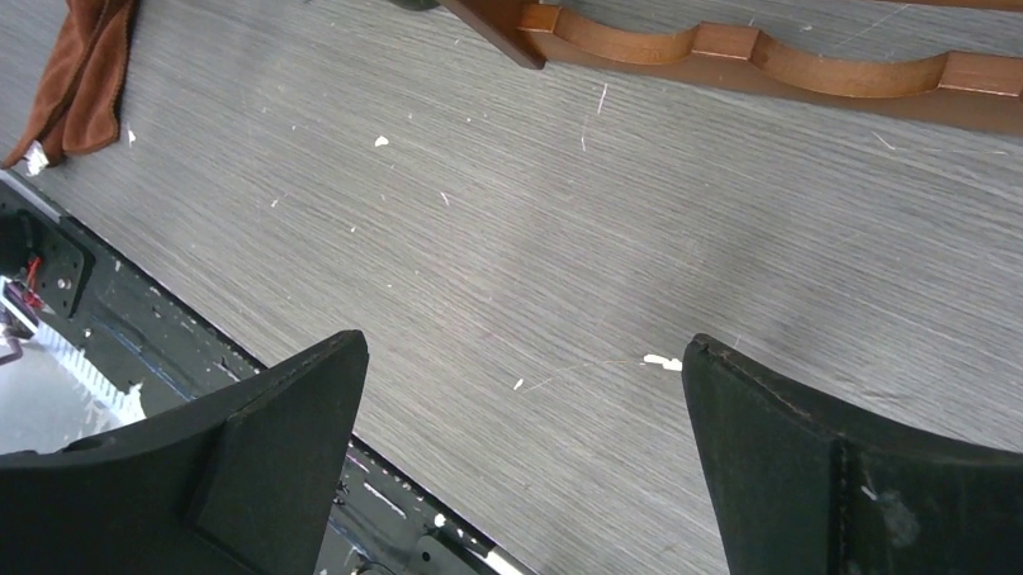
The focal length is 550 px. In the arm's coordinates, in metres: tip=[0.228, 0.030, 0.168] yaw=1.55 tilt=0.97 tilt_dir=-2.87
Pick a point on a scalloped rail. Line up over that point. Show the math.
Scalloped rail: at (979, 93)
Where the gripper would land: (638, 321)
Error right in the image ≈ 0.139 m
Error up in the image ≈ 0.089 m
Image right, in the arm's axes = (cos(yaw), sin(yaw)) = (cos(1.55), sin(1.55)) = (0.021, 1.000)
Image up, in the arm's axes = (-sin(yaw), cos(yaw)) = (-1.000, 0.021)
Move = error right * image right + error up * image up = 0.139 * (0.021, 1.000) + 0.089 * (-1.000, 0.021) = (-0.086, 0.141) m
Goal = tip + move = (0.228, 0.030) + (-0.086, 0.141) = (0.142, 0.171) m
Length of the move = sqrt((-0.086)^2 + 0.141^2) = 0.165 m
Lined up already (within 0.02 m)? 0.165 >= 0.02, so no
